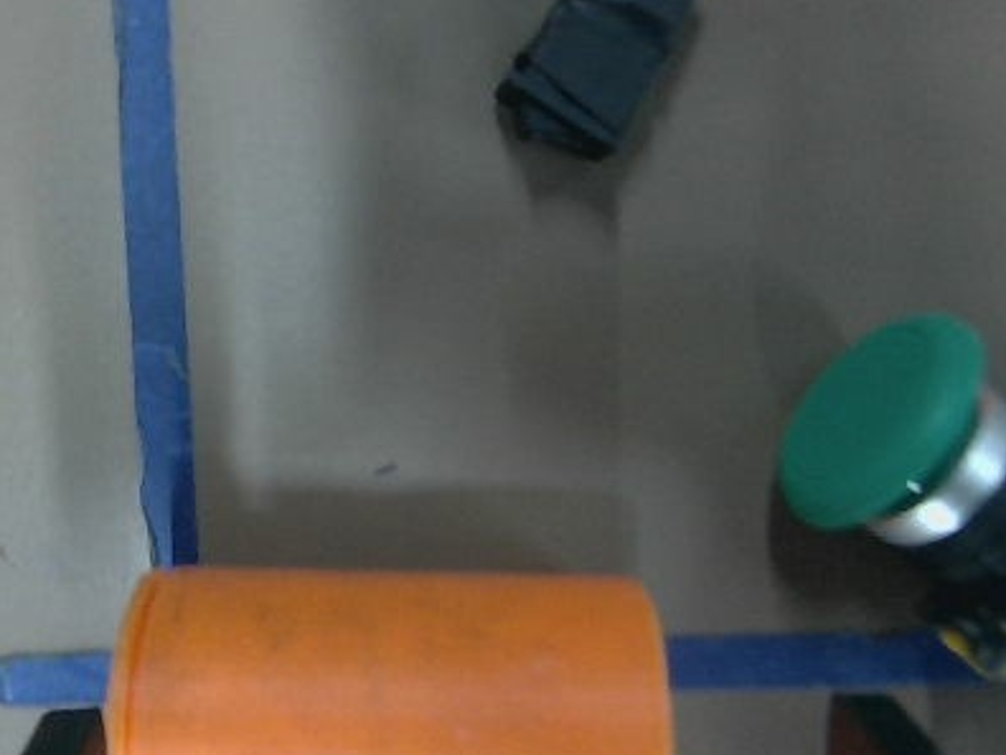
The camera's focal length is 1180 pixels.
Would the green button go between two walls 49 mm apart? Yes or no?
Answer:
yes
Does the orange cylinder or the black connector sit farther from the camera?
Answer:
black connector
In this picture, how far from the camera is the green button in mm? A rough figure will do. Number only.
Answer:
173
